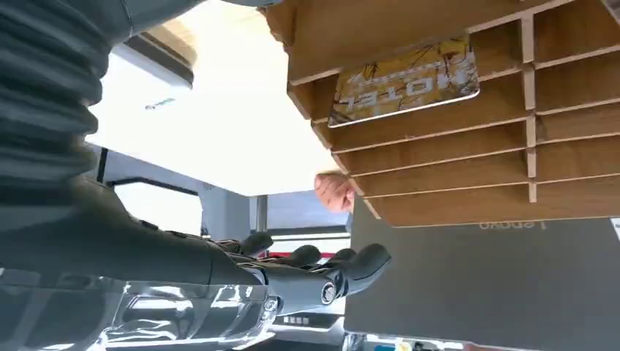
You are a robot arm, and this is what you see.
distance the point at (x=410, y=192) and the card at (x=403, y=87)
101 millimeters
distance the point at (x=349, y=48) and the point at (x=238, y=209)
1502 millimeters
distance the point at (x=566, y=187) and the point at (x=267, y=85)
243 millimeters
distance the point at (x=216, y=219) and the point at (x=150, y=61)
1360 millimeters
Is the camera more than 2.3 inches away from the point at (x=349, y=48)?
yep
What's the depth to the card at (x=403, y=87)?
112 millimeters
